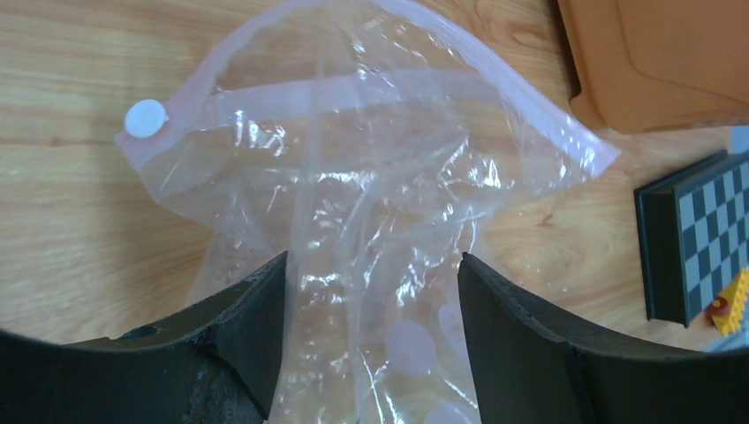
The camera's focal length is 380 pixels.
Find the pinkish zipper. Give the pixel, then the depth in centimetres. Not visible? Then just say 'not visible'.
column 265, row 95, 20 cm

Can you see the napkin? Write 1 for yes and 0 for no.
0

